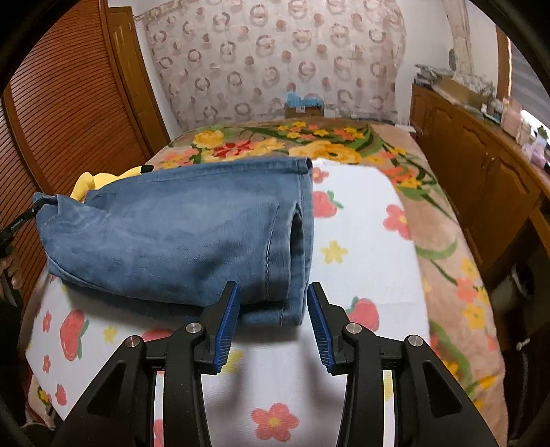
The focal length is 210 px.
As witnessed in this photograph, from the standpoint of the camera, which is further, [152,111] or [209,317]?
[152,111]

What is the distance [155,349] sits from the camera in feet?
0.219

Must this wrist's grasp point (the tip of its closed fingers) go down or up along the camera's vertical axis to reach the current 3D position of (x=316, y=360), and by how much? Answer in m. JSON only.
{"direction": "down", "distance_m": 0.033}

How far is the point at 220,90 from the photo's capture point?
5.203 feet

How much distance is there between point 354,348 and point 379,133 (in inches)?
42.98

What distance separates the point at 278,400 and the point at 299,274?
3.02 inches

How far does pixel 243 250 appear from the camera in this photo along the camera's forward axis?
0.127 meters

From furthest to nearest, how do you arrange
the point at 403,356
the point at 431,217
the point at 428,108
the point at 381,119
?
the point at 381,119 > the point at 428,108 > the point at 431,217 > the point at 403,356

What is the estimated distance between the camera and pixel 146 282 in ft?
0.425

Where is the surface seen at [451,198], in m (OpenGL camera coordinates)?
(1.169, 0.262, -1.024)

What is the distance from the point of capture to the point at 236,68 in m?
1.423

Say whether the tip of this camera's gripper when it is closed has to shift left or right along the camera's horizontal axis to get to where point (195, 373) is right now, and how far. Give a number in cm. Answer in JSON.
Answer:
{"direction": "left", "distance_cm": 2.5}

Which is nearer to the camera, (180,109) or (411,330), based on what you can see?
(411,330)

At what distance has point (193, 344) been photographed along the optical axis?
0.224ft

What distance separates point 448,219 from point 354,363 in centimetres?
52.3

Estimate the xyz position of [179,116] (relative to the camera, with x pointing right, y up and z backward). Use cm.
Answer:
(-91.8, 124.1, -179.6)

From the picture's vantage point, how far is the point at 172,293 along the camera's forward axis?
12.8 centimetres

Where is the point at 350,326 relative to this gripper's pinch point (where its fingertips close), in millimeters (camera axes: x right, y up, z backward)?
(30, 2, 53)

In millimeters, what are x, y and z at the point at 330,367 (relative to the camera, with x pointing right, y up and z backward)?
(21, -45, -65)

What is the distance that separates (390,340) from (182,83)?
228.0 centimetres

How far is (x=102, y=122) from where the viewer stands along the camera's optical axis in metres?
0.744

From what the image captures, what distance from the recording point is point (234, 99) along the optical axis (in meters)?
1.641

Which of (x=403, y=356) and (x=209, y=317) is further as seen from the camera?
(x=209, y=317)

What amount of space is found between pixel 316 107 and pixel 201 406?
180.8 centimetres

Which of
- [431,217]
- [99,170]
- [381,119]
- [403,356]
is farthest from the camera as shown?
[381,119]

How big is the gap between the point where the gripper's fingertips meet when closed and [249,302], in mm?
15

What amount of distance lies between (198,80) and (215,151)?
4.275 feet
